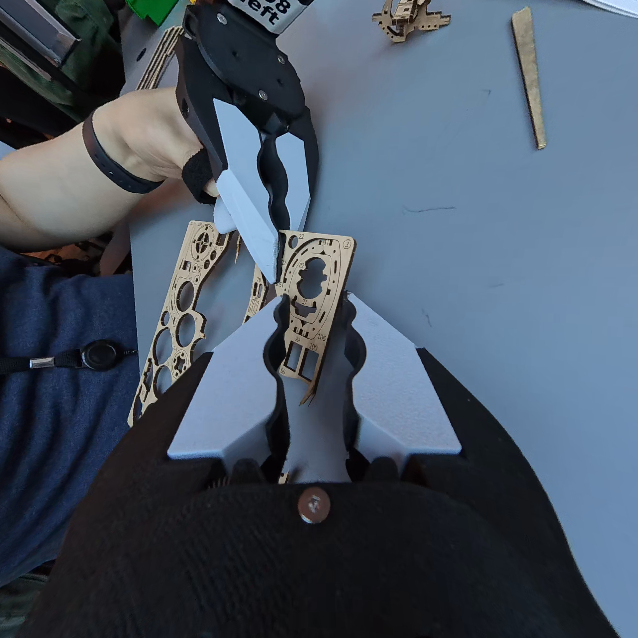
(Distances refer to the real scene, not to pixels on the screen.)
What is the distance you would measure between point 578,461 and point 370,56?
279mm

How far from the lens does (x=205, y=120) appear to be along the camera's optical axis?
0.14 m

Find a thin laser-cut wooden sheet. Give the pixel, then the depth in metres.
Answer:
(331, 262), 0.135 metres

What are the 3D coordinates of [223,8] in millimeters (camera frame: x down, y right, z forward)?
(-181, -56, 156)

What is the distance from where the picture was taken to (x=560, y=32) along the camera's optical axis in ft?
0.45

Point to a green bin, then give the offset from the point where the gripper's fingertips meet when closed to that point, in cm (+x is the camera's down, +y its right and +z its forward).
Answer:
[152,10], offset (-64.2, -35.3, 41.5)

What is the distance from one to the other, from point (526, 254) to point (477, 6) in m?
0.17

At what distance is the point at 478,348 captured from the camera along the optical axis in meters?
0.12

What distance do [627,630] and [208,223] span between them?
0.903 ft

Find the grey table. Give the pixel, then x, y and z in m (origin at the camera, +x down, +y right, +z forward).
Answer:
(483, 276), at (-0.020, 0.077, 0.125)

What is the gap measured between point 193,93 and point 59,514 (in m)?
0.35

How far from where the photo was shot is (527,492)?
0.06 m

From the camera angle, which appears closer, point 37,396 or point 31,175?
point 37,396

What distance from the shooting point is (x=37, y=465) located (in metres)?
0.22

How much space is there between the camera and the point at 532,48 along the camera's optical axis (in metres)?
0.14

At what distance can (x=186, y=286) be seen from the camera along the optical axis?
0.24 metres

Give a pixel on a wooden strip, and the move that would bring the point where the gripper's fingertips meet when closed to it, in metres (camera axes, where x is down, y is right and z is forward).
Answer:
[528,76], offset (-0.111, 0.109, -0.017)

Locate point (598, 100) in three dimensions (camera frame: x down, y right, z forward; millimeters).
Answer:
(-99, 126, 121)

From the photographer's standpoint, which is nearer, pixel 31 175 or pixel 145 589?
pixel 145 589

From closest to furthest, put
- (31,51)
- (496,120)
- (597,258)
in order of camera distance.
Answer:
(597,258)
(496,120)
(31,51)

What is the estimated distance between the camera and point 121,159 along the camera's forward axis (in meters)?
0.24
